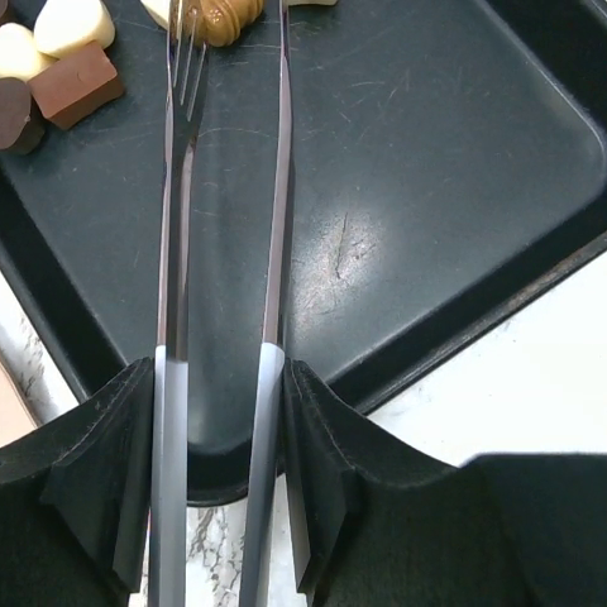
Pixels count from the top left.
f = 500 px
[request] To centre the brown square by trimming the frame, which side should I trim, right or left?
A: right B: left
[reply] A
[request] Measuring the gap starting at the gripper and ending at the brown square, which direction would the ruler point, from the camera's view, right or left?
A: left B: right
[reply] A
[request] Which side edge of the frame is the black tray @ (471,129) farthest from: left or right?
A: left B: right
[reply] A
